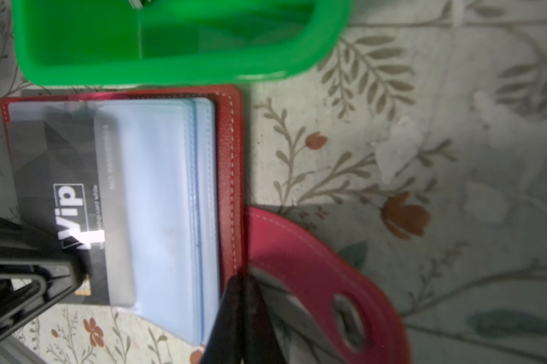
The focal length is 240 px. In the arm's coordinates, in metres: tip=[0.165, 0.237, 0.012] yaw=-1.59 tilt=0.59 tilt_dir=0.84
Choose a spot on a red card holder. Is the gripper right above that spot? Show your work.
Red card holder: at (224, 94)
Going straight down, the gripper lands at: (245, 285)
Error right in the picture ≈ -0.003 m
Error up in the picture ≈ 0.070 m
Picture right, in the arm's axes = (cos(yaw), sin(yaw)) = (cos(-1.59), sin(-1.59)) = (-0.019, -1.000)
Picture up, in the arm's axes = (-sin(yaw), cos(yaw)) = (1.000, -0.019)
Move = error right × picture right + error up × picture up = -0.003 × (-0.019, -1.000) + 0.070 × (1.000, -0.019) = (0.070, 0.002) m
New position = tip + move = (0.165, 0.237) + (0.070, 0.002) = (0.235, 0.239) m
Distance to move = √(0.070² + 0.002²) = 0.070 m
Lined up (within 0.02 m)? 0.070 ≥ 0.02, so no
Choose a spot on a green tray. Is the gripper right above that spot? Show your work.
Green tray: at (257, 30)
Going straight down, the gripper lands at: (245, 285)
Error right in the picture ≈ 0.006 m
Error up in the picture ≈ 0.091 m
Picture right, in the arm's axes = (cos(yaw), sin(yaw)) = (cos(-1.59), sin(-1.59)) = (-0.019, -1.000)
Picture up, in the arm's axes = (-sin(yaw), cos(yaw)) = (1.000, -0.019)
Move = error right × picture right + error up × picture up = 0.006 × (-0.019, -1.000) + 0.091 × (1.000, -0.019) = (0.091, -0.008) m
New position = tip + move = (0.165, 0.237) + (0.091, -0.008) = (0.256, 0.229) m
Distance to move = √(0.091² + (-0.008)²) = 0.091 m
Lined up (within 0.02 m)? 0.091 ≥ 0.02, so no
